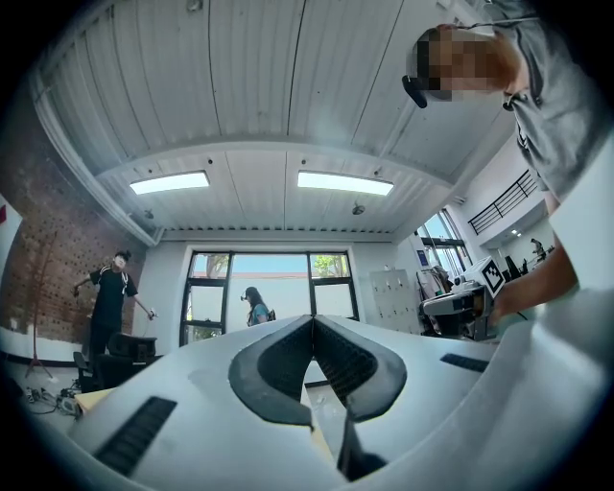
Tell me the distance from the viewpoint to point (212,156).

139.9 cm.

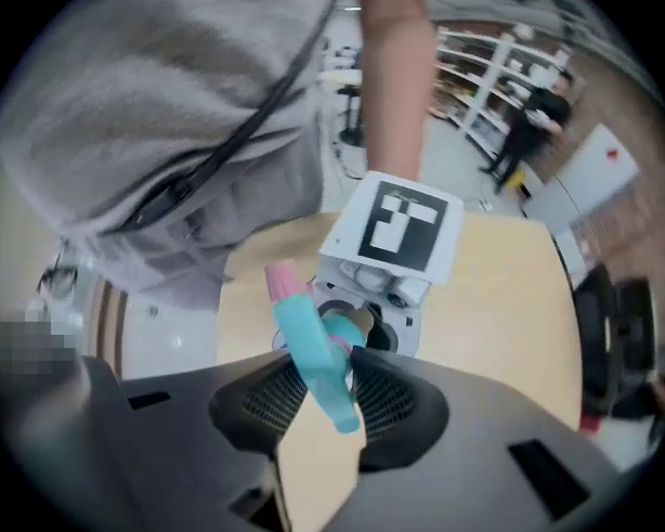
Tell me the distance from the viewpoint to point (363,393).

9.5 cm.

